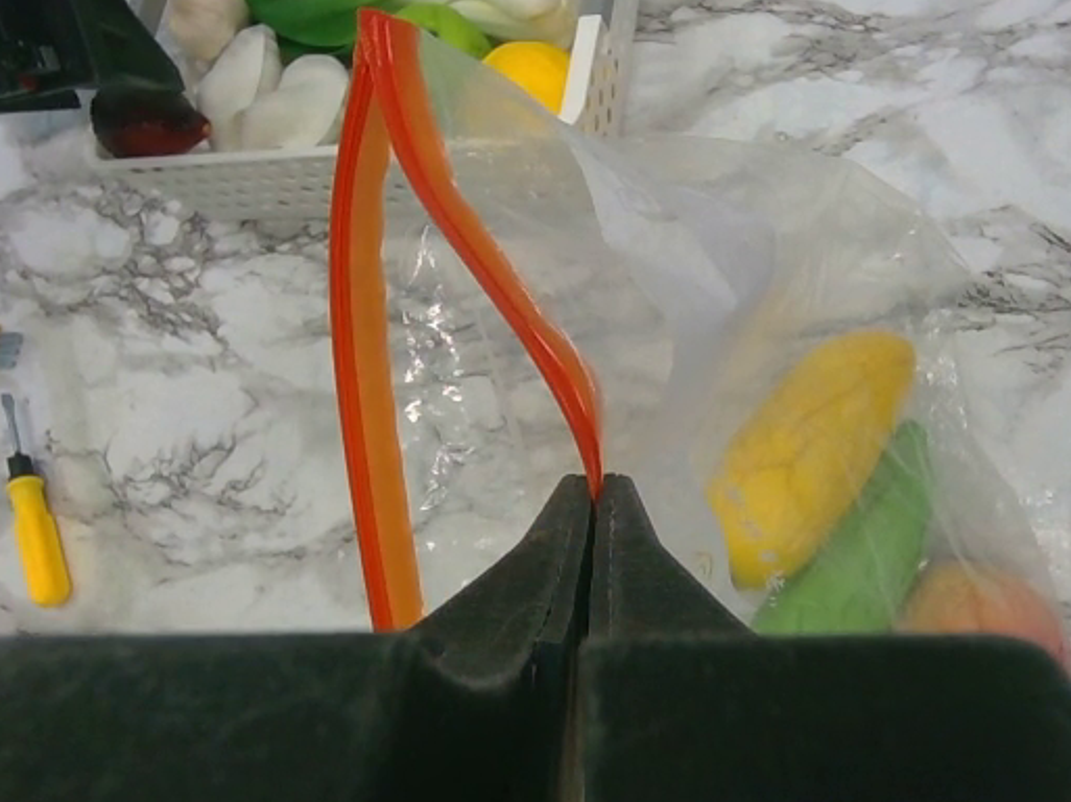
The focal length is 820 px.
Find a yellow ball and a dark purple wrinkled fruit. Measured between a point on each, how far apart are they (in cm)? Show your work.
Yellow ball: pixel (533, 63), depth ≈ 38.7 cm
Dark purple wrinkled fruit: pixel (138, 122), depth ≈ 42.7 cm
Offset in the image plane ≈ 21.3 cm
Depth offset = 42.7 - 38.7 = 4.0 cm
Total distance = sqrt(offset in the image plane^2 + depth offset^2) = sqrt(21.3^2 + 4.0^2) = 21.7 cm
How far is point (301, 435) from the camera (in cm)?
45.3
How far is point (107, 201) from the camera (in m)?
0.552
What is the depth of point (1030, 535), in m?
0.335
